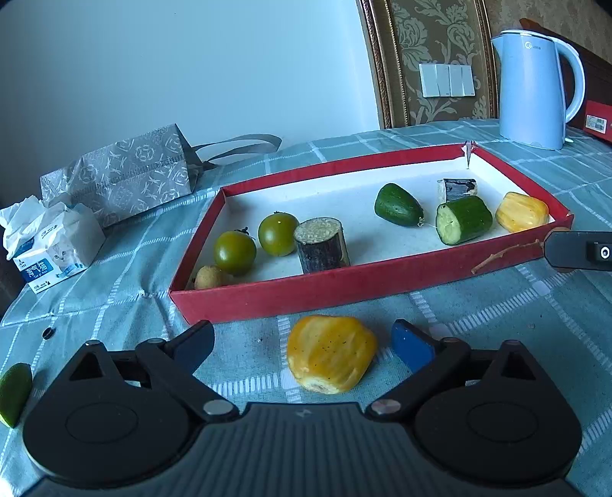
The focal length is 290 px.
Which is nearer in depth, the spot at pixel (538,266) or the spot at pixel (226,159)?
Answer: The spot at pixel (538,266)
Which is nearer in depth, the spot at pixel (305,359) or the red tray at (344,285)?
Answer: The spot at pixel (305,359)
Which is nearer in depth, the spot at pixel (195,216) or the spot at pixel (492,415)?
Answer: The spot at pixel (492,415)
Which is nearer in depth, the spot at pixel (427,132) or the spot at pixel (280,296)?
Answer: The spot at pixel (280,296)
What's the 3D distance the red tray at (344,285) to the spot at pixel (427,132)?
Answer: 0.482 m
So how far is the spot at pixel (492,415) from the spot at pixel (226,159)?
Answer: 0.569 m
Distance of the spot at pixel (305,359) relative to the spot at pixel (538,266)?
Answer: 0.186 m
